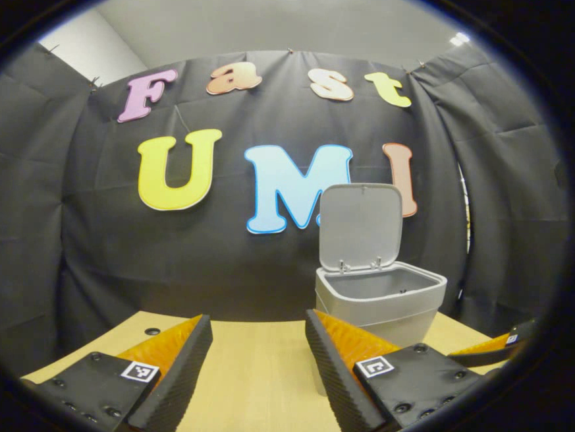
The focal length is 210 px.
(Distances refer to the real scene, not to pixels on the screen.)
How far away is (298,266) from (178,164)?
25.80 inches

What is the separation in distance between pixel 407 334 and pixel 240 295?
2.012ft

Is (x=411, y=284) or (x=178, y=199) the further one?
(x=178, y=199)

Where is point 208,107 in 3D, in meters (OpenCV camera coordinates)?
(-0.331, -0.559, 0.784)

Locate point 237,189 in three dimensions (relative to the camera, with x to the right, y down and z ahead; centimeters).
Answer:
(-18.3, -11.2, 75.8)

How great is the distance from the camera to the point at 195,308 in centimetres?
71.1

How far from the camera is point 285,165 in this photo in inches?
30.32

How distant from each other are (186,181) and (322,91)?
2.662 ft

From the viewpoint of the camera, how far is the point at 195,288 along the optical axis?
0.714 meters

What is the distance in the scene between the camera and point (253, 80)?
838 millimetres

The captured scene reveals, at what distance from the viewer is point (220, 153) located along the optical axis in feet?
2.514

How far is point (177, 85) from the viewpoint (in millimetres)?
752

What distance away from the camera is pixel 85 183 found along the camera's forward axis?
634mm

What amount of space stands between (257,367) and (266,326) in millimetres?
252

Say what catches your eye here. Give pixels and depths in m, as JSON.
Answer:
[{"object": "open bin", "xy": [380, 303], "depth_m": 0.274}]

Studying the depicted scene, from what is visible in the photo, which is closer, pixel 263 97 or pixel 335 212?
pixel 335 212

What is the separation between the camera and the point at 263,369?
0.434 metres

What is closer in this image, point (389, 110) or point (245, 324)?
point (245, 324)
